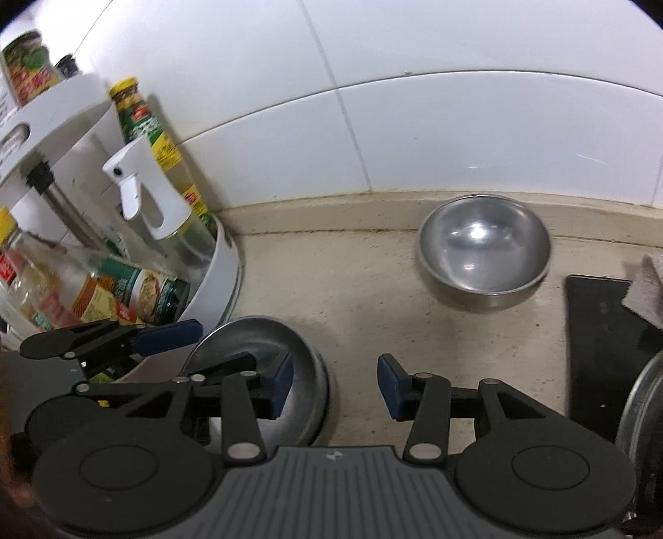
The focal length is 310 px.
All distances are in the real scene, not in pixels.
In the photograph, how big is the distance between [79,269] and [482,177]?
0.39 metres

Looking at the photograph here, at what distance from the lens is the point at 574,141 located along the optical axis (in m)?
0.19

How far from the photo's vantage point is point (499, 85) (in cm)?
18.8

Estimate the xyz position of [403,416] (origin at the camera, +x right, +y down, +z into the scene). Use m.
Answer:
(0.023, 0.043, 0.094)

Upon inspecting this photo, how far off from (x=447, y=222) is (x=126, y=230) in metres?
0.35

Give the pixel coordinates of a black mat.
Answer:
(600, 331)

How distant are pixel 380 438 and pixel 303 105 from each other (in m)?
0.30

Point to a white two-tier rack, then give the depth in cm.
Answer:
(211, 282), 31.1 cm

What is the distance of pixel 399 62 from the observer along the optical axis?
20.7 cm

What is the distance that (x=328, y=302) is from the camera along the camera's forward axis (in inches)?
12.22

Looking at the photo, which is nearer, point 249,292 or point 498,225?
point 498,225

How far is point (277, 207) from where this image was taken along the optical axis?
15.26 inches

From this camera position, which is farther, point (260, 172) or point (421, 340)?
point (260, 172)

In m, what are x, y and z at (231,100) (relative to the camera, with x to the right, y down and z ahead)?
(-0.114, -0.206, 0.286)

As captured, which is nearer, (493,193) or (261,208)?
(493,193)

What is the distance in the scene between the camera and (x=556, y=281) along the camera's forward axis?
231 millimetres

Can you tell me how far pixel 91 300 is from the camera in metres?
0.21

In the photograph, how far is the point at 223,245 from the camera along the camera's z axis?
350 millimetres
